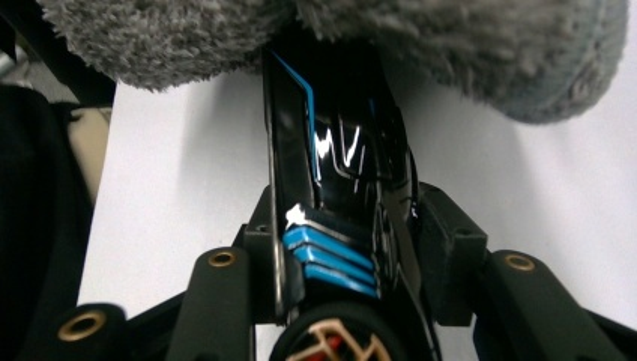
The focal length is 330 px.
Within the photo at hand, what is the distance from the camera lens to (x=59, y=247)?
0.203m

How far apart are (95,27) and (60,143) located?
21.2 centimetres

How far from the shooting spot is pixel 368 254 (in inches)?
2.59

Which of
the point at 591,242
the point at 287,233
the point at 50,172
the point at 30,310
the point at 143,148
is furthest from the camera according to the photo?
the point at 50,172

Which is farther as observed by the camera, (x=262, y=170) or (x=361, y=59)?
(x=262, y=170)

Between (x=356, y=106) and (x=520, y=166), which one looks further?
(x=520, y=166)

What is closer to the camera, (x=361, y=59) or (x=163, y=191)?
(x=361, y=59)

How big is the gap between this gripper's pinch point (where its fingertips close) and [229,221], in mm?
47

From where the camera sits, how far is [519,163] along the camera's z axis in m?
0.130

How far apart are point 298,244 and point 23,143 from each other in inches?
10.21

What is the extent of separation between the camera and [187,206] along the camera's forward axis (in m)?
0.131

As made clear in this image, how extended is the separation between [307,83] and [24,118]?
280mm

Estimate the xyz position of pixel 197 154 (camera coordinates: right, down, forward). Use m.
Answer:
(-0.052, -0.011, 0.140)

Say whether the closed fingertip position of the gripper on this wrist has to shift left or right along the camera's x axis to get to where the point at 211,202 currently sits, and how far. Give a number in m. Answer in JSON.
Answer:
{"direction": "left", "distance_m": 0.052}

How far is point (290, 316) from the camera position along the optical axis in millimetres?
63

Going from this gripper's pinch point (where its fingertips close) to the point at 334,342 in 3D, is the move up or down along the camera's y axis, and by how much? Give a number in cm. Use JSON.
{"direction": "down", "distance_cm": 2.1}

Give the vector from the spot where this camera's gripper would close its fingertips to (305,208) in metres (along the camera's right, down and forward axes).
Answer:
(-0.011, -0.001, -0.044)

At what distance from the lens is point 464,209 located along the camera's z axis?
124 mm

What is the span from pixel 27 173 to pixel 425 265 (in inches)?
10.01

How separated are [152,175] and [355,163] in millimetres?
102

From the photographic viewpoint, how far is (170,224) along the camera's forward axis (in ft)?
0.420

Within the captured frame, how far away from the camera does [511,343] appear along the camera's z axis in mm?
52

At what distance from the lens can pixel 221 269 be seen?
0.205 feet

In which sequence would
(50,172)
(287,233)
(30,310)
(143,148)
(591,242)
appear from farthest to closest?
(50,172) > (30,310) > (143,148) > (591,242) > (287,233)

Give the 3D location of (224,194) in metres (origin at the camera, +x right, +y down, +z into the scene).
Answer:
(-0.038, 0.006, 0.132)

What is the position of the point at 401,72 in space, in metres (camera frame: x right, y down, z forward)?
(0.038, -0.049, 0.150)
